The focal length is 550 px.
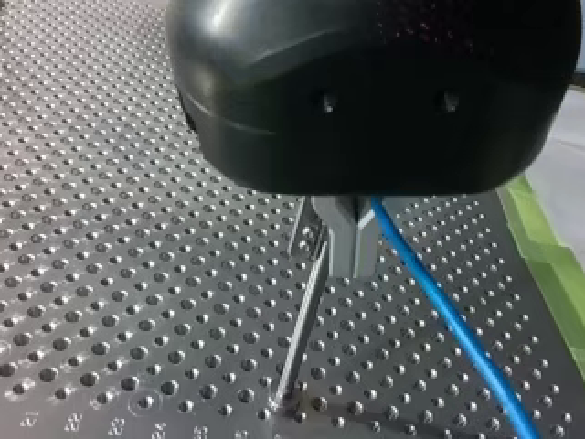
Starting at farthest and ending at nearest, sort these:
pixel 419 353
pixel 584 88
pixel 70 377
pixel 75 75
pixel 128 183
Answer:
pixel 584 88
pixel 75 75
pixel 128 183
pixel 419 353
pixel 70 377

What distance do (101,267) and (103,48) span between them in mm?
343

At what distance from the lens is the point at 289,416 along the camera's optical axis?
0.948ft

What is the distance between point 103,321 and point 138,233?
3.21 inches

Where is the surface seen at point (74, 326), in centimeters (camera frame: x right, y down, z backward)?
(-12.1, 5.9, -31.1)

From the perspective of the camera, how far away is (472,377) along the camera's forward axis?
333 millimetres

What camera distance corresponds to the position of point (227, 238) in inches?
15.51

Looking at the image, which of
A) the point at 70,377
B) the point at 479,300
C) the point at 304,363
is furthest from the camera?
the point at 479,300

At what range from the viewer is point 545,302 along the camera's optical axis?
403 millimetres

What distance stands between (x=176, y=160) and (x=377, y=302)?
0.678ft

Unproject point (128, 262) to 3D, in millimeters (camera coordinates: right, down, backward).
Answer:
(-104, 27, -357)

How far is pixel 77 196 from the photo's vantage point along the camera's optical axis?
405 millimetres

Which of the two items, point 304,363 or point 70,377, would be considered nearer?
point 70,377

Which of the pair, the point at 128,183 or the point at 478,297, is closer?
the point at 478,297

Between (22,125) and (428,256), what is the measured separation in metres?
0.340

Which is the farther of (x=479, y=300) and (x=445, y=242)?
(x=445, y=242)

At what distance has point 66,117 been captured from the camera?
48.3 centimetres

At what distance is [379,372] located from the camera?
323mm

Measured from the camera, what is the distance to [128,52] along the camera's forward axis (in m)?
0.614

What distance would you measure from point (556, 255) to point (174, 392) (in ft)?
1.089

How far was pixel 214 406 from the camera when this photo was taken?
0.285m

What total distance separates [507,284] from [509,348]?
68 mm

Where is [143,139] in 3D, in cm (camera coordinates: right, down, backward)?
(-12.6, -6.7, -47.9)
